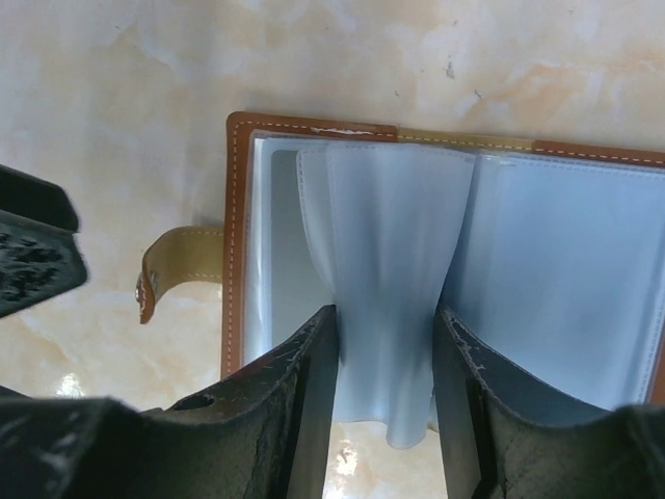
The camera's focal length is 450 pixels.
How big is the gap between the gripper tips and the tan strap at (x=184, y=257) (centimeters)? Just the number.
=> 7.8
